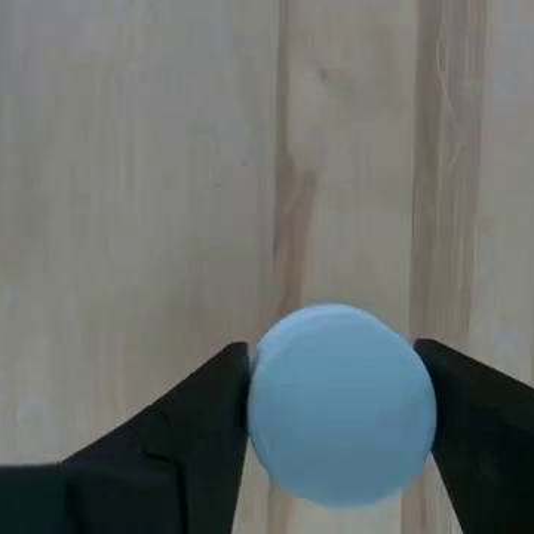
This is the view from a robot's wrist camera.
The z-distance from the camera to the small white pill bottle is 9 cm.
